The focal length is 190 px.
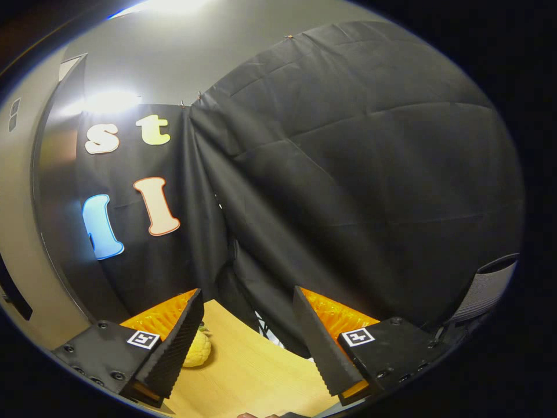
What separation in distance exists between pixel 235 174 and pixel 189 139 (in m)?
0.46

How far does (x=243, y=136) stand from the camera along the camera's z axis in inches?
29.45

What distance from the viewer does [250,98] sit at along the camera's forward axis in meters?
0.71

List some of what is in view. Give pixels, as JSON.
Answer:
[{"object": "table", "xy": [246, 371]}]

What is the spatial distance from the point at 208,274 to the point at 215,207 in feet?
1.28

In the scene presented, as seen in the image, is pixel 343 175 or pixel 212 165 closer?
pixel 343 175

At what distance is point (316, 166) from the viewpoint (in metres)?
0.60

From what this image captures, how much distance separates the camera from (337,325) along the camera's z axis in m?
0.08

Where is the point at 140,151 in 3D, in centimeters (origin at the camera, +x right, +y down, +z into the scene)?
(-67.1, -34.2, 69.3)

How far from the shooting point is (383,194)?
48.0 centimetres

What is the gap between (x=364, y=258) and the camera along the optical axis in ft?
1.74

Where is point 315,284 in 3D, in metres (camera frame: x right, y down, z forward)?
(0.144, 0.307, 0.619)

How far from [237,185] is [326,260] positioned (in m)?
0.52

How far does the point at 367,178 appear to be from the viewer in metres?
0.50

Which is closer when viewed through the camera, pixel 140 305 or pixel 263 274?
pixel 140 305

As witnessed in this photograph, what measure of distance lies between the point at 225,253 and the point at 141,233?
426mm

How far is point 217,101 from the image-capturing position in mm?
834
